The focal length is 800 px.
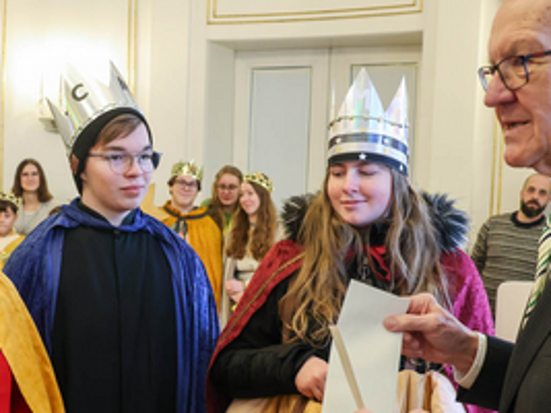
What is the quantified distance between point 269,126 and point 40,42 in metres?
2.36

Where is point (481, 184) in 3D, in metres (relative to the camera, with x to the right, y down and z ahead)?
(1.63, -0.16, 6.83)

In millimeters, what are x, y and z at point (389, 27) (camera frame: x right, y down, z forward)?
(938, -1512, 7185)

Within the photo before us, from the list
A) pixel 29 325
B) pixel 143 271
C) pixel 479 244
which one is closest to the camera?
pixel 29 325

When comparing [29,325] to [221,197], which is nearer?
[29,325]

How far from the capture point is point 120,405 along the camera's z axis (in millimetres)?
2162

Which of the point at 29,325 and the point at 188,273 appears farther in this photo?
the point at 188,273

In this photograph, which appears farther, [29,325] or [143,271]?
[143,271]

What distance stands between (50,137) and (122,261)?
5.68m

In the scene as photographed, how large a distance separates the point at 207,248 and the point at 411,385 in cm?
458

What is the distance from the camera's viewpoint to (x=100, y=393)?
2.14 m

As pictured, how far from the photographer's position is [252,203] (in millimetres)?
6273

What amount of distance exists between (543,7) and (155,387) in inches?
55.6

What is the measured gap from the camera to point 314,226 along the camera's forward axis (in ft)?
7.15

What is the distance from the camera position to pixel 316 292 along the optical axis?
2.05 metres

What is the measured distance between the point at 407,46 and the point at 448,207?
18.0ft

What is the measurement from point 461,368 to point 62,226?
1173mm

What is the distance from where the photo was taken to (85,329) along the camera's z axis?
2164 mm

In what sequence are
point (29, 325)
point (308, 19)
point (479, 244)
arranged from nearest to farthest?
point (29, 325)
point (479, 244)
point (308, 19)

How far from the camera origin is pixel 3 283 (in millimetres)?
1834

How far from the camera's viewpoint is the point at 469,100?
6.84m

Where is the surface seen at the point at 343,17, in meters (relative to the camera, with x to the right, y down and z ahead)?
(0.57, -1.64, 7.29)

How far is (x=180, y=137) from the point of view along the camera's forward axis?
7.46 meters
